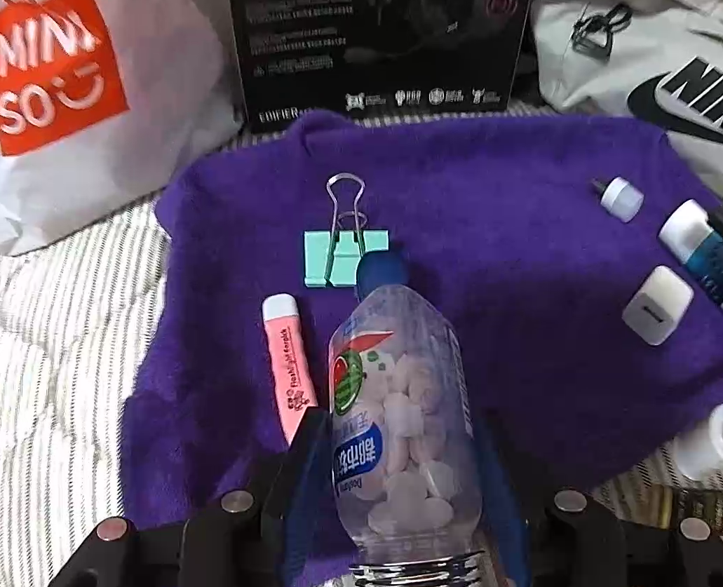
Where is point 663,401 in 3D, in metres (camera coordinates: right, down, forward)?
(0.147, 0.052, 0.168)

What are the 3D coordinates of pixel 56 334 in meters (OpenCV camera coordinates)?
(-0.185, 0.022, 0.211)

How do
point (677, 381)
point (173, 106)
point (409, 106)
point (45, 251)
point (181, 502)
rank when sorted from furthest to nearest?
point (409, 106), point (45, 251), point (173, 106), point (677, 381), point (181, 502)

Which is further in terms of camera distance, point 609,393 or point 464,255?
point 464,255

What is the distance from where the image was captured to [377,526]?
87mm

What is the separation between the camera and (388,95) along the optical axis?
30.1 centimetres

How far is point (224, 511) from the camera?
0.070 m

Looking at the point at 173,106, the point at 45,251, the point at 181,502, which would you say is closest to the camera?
the point at 181,502

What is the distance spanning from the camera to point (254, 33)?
9.52 inches

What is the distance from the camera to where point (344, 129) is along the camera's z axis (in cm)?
24.5

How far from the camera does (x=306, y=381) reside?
0.173 metres

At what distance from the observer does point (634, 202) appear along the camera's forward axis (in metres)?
0.228

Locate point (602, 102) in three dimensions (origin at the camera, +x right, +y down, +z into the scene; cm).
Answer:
(18.6, -15.5, 27.8)

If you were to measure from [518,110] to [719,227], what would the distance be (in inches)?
8.92

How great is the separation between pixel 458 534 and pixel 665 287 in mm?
172

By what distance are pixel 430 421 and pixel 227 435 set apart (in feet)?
0.311

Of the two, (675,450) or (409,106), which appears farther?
(409,106)

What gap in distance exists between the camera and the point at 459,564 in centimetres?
7.9

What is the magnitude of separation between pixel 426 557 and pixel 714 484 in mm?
174

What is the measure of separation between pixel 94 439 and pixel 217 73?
239 millimetres

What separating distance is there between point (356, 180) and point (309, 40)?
11.0 centimetres

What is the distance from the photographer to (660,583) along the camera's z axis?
1.99 inches

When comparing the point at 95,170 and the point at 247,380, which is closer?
the point at 247,380
